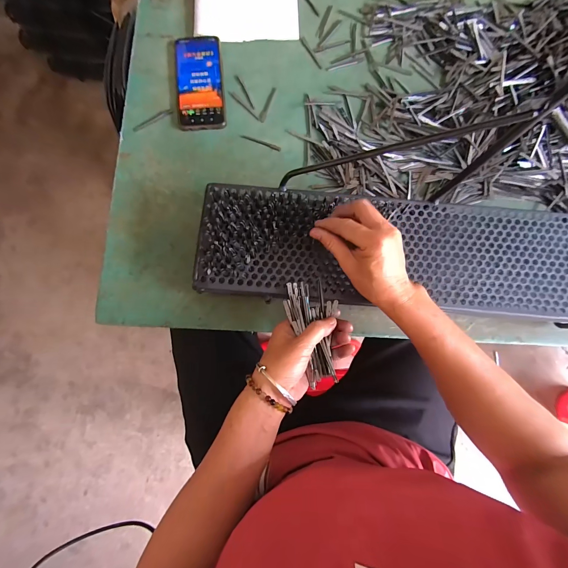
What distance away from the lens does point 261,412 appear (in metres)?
0.297

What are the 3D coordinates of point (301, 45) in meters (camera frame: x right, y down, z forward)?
(0.031, -0.412, 0.498)

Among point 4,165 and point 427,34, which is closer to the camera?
point 427,34

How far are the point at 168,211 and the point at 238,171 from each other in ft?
0.417

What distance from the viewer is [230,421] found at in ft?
0.974

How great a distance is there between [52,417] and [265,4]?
1.296m

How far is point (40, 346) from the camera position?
986mm

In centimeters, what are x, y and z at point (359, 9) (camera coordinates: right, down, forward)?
(13.3, -48.5, 50.9)

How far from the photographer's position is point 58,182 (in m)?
0.969

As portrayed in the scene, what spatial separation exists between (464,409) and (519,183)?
14.83 inches

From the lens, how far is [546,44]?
1.552 ft

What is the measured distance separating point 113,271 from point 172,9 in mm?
469

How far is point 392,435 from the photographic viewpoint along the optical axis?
0.385m

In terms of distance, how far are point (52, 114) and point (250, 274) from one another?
1251 millimetres

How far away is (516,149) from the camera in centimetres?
45.2

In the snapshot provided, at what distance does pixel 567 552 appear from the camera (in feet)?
0.603

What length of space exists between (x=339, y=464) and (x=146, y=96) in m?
0.593

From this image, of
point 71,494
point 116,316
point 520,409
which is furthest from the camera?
point 71,494

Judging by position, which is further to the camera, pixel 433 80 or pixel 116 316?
pixel 433 80

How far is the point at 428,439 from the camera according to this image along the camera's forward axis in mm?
423

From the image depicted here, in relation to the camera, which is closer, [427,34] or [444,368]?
[444,368]

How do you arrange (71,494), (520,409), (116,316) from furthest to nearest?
(71,494), (116,316), (520,409)

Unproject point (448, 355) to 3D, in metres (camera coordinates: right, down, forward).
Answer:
(0.169, 0.074, 0.297)
